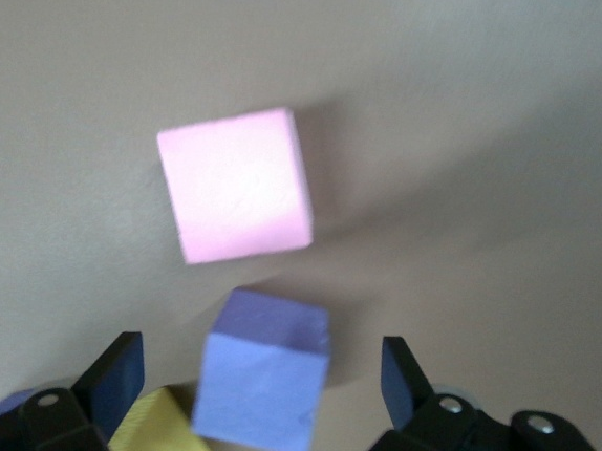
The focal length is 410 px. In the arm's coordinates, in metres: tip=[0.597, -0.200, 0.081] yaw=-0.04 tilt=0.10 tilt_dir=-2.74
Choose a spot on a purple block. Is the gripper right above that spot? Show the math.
Purple block: at (267, 343)
Spot straight below the gripper: (284, 285)
Error right in the image ≈ -0.003 m
Error up in the image ≈ -0.011 m
Image right, in the arm's axes = (cos(yaw), sin(yaw)) = (cos(-0.04), sin(-0.04)) = (0.999, -0.040)
Image up, in the arm's axes = (-sin(yaw), cos(yaw)) = (0.040, 0.999)
Move = error right * image right + error up * image up = -0.003 * (0.999, -0.040) + (-0.011) * (0.040, 0.999) = (-0.003, -0.011) m
Target = tip + move = (0.597, -0.200) + (-0.003, -0.011) = (0.594, -0.211) m
Distance to move = sqrt((-0.003)^2 + (-0.011)^2) = 0.011 m
Lined up (within 0.02 m)? 0.011 < 0.02, so yes
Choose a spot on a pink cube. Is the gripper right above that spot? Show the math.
Pink cube: at (233, 170)
Spot straight below the gripper: (284, 285)
Error right in the image ≈ -0.016 m
Error up in the image ≈ 0.074 m
Image right, in the arm's axes = (cos(yaw), sin(yaw)) = (cos(-0.04), sin(-0.04)) = (0.999, -0.040)
Image up, in the arm's axes = (-sin(yaw), cos(yaw)) = (0.040, 0.999)
Move = error right * image right + error up * image up = -0.016 * (0.999, -0.040) + 0.074 * (0.040, 0.999) = (-0.013, 0.075) m
Target = tip + move = (0.597, -0.200) + (-0.013, 0.075) = (0.584, -0.125) m
Distance to move = sqrt((-0.013)^2 + 0.075^2) = 0.076 m
Lined up (within 0.02 m)? 0.076 >= 0.02, so no
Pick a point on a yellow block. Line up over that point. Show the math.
Yellow block: at (155, 425)
Spot straight below the gripper: (284, 285)
Error right in the image ≈ -0.078 m
Error up in the image ≈ -0.082 m
Image right, in the arm's axes = (cos(yaw), sin(yaw)) = (cos(-0.04), sin(-0.04)) = (0.999, -0.040)
Image up, in the arm's axes = (-sin(yaw), cos(yaw)) = (0.040, 0.999)
Move = error right * image right + error up * image up = -0.078 * (0.999, -0.040) + (-0.082) * (0.040, 0.999) = (-0.081, -0.079) m
Target = tip + move = (0.597, -0.200) + (-0.081, -0.079) = (0.516, -0.279) m
Distance to move = sqrt((-0.081)^2 + (-0.079)^2) = 0.113 m
Lined up already (within 0.02 m)? 0.113 >= 0.02, so no
